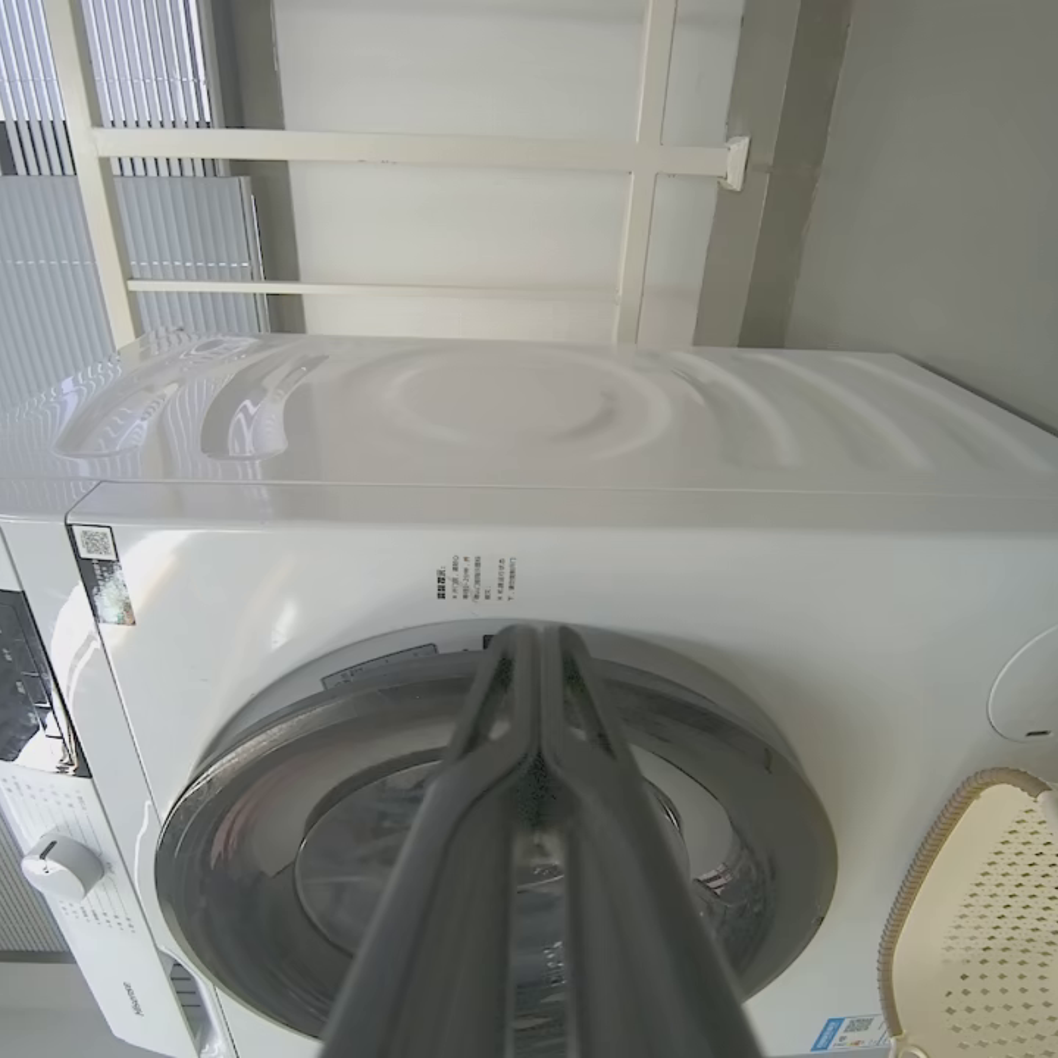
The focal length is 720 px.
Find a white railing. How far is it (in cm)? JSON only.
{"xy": [644, 156], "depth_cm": 95.9}
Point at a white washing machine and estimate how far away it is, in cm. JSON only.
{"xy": [219, 556], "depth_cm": 37.9}
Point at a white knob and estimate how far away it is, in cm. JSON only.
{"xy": [63, 869], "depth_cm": 50.8}
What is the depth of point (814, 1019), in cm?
61.2
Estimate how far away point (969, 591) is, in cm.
39.2
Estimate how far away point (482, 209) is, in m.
1.05
